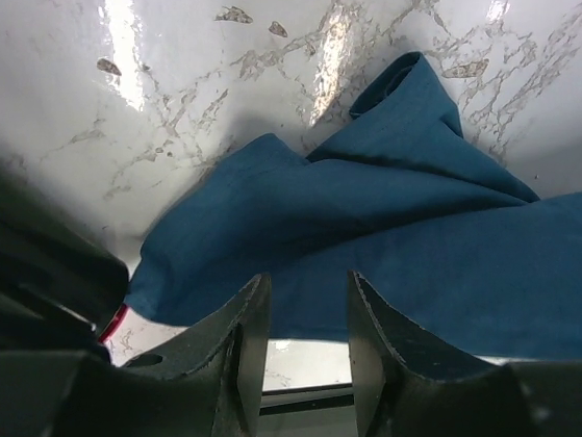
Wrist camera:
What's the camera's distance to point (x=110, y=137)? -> around 21.1 cm
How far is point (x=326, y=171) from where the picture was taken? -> around 21.8 cm
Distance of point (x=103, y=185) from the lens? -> around 22.6 cm
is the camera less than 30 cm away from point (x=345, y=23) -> yes
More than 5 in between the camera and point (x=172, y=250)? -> yes
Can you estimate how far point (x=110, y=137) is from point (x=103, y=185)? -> around 2.9 cm
